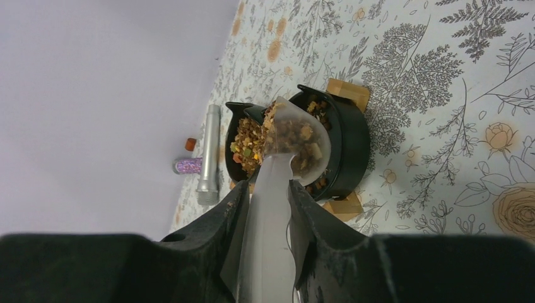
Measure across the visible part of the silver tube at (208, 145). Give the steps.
Real size ≈ 23.3 cm
Opposite edges: (207, 204), (210, 105)
Size in the image = √((210 − 207)² + (204 − 105)²) = 99 px
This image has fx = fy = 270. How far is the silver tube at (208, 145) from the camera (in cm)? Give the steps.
Distance from the camera = focal length × real size ÷ size in the image = 270 × 23.3 ÷ 99 = 63.5 cm
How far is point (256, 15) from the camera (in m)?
0.546
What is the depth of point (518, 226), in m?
0.186
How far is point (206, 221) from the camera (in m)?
0.092
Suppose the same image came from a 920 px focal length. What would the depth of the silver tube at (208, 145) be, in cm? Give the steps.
Distance from the camera = focal length × real size ÷ size in the image = 920 × 23.3 ÷ 99 = 216.5 cm
